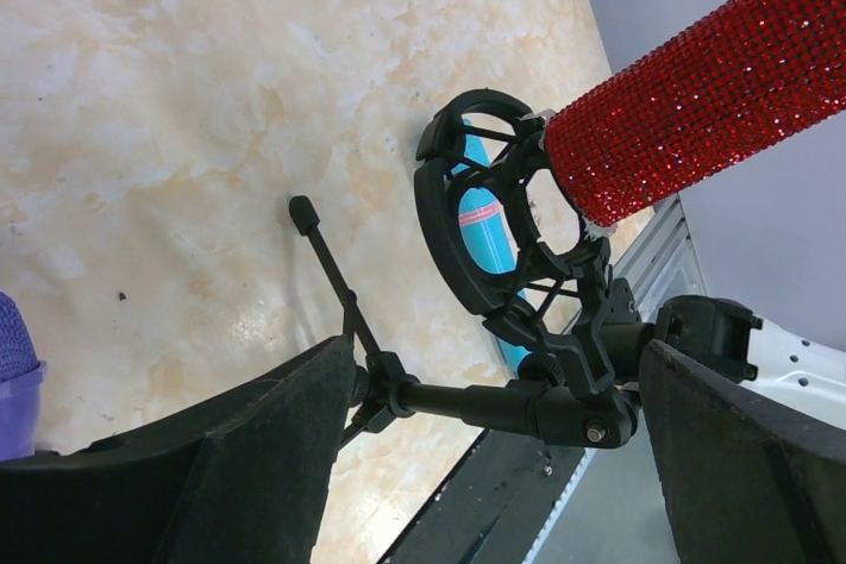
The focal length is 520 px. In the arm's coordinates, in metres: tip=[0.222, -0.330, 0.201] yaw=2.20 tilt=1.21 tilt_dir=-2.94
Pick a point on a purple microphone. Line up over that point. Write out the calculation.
Purple microphone: at (11, 369)
Where the gripper would land: (235, 356)
Error right in the image ≈ -0.093 m
Error up in the image ≈ -0.005 m
Image right, in the arm's axes = (cos(yaw), sin(yaw)) = (cos(2.20), sin(2.20)) = (-0.589, 0.808)
Image up, in the arm's axes = (-sin(yaw), cos(yaw)) = (-0.808, -0.589)
Move = error right * image right + error up * image up = -0.093 * (-0.589, 0.808) + (-0.005) * (-0.808, -0.589) = (0.059, -0.072) m
Goal = tip + move = (0.222, -0.330) + (0.059, -0.072) = (0.281, -0.402) m
Length of the move = sqrt(0.059^2 + (-0.072)^2) = 0.093 m
Lined up before moving (within 0.02 m)? 0.093 >= 0.02, so no
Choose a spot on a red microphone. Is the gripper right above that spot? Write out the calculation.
Red microphone: at (775, 62)
Where the gripper would land: (235, 356)
Error right in the image ≈ 0.015 m
Error up in the image ≈ 0.067 m
Image right, in the arm's axes = (cos(yaw), sin(yaw)) = (cos(2.20), sin(2.20)) = (-0.589, 0.808)
Image up, in the arm's axes = (-sin(yaw), cos(yaw)) = (-0.808, -0.589)
Move = error right * image right + error up * image up = 0.015 * (-0.589, 0.808) + 0.067 * (-0.808, -0.589) = (-0.063, -0.027) m
Goal = tip + move = (0.222, -0.330) + (-0.063, -0.027) = (0.159, -0.357) m
Length of the move = sqrt((-0.063)^2 + (-0.027)^2) = 0.069 m
Lined up (within 0.02 m)? 0.069 >= 0.02, so no
